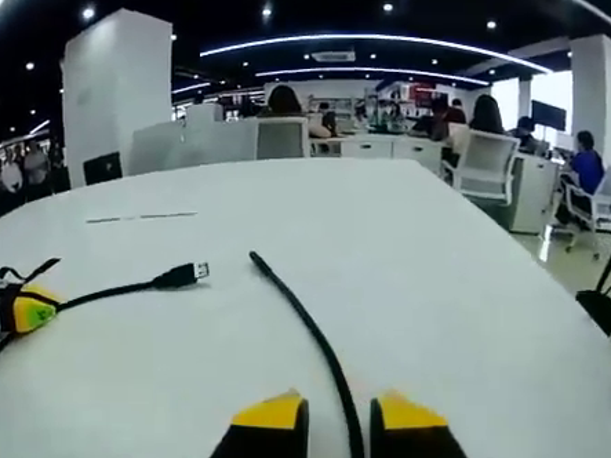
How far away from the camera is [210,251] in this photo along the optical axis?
0.996 feet

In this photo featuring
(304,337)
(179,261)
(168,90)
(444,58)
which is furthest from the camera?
(444,58)

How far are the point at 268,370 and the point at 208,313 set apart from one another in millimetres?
75

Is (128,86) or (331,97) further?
(331,97)

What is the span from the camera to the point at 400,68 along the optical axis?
5497 mm

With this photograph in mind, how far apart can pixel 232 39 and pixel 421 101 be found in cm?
364.2

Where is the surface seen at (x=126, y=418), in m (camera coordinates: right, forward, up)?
(-0.101, 0.109, -0.098)

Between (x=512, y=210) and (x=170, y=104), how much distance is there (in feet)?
13.081

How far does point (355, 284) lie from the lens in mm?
226

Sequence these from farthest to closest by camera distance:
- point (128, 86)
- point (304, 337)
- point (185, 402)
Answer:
1. point (128, 86)
2. point (304, 337)
3. point (185, 402)

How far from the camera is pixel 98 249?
1.120 ft

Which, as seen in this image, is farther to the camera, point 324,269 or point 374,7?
point 374,7

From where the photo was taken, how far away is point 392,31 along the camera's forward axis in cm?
411.3

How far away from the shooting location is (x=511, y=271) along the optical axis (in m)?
0.224

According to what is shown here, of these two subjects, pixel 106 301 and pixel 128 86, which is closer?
pixel 106 301

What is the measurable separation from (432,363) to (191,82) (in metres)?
6.830

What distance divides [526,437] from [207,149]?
129.9 centimetres

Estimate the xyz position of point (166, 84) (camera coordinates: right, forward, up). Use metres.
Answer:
(-1.748, 2.965, 1.798)

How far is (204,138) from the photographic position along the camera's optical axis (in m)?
1.168

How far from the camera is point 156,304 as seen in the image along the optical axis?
214 mm

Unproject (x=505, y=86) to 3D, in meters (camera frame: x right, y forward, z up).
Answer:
(4.288, 4.729, 3.342)

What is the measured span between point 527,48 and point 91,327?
6.382 m

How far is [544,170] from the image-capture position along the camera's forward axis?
1948 mm
